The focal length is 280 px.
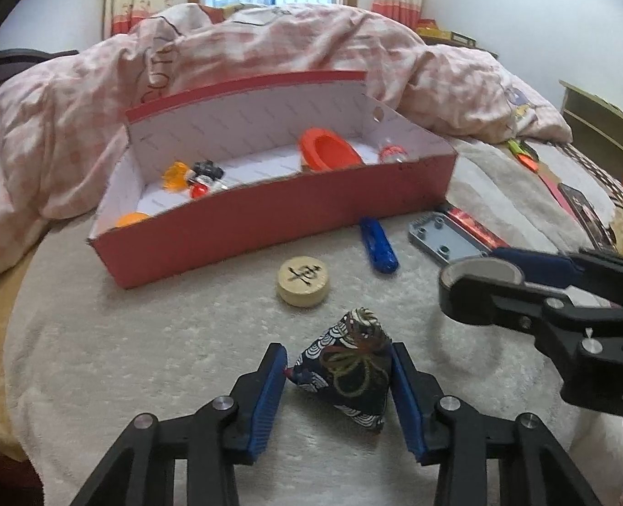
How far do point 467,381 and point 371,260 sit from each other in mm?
99

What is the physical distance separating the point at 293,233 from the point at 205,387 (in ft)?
0.378

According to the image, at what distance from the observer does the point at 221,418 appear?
0.222 feet

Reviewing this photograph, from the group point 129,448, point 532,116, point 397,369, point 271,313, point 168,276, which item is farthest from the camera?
point 532,116

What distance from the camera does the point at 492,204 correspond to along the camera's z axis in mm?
239

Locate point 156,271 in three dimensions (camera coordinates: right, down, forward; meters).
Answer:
(-0.106, 0.011, 0.170)

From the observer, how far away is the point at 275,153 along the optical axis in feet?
0.987

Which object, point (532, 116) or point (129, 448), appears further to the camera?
point (532, 116)

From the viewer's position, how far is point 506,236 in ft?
0.660

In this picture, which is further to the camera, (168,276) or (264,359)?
(168,276)

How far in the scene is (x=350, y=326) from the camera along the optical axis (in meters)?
0.099

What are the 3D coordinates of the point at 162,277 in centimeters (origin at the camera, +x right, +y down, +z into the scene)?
(-10.4, 1.5, 17.5)

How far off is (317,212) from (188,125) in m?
0.188

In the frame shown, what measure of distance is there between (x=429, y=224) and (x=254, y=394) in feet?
0.607

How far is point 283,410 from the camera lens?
11.5 centimetres

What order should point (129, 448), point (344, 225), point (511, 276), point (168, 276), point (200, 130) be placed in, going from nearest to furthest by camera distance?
point (129, 448), point (511, 276), point (168, 276), point (344, 225), point (200, 130)

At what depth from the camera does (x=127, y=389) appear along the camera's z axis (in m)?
0.117

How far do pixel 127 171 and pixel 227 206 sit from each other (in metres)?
0.155

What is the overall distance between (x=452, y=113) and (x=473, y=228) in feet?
0.821

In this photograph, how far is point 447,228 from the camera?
8.18 inches

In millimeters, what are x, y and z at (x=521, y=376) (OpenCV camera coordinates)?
(119, 69, 115)

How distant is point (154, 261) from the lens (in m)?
0.165

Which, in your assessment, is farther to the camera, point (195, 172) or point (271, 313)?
point (195, 172)
